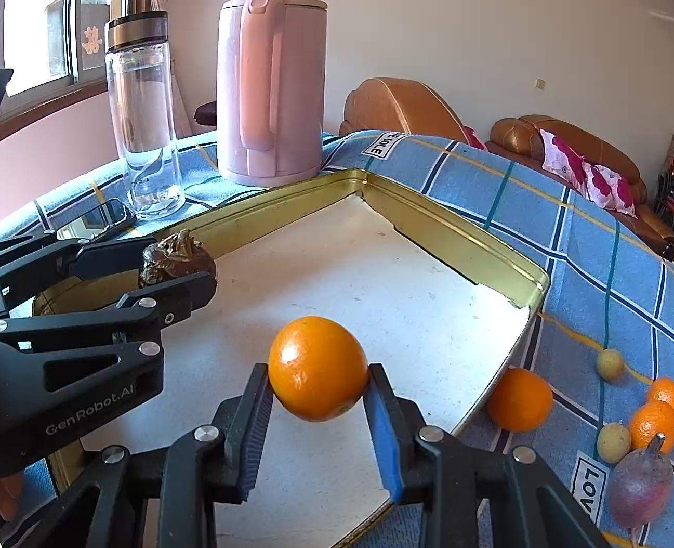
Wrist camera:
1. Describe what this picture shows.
Black robotic grippers hold items over a gold-rimmed tray on a blue checked tablecloth, with a pink kettle, a clear bottle and some produce around it and brown sofas behind.
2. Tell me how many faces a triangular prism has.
A triangular prism has five faces.
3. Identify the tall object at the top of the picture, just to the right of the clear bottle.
It is a pink kettle or jug with a handle.
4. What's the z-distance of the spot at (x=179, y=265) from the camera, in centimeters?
14.3
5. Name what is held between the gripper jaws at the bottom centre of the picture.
A round orange fruit.
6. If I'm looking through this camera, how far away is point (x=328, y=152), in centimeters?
42.6
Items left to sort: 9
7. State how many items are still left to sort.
9 items.
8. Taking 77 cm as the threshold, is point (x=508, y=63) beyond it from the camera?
yes
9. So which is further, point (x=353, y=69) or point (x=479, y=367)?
point (x=353, y=69)
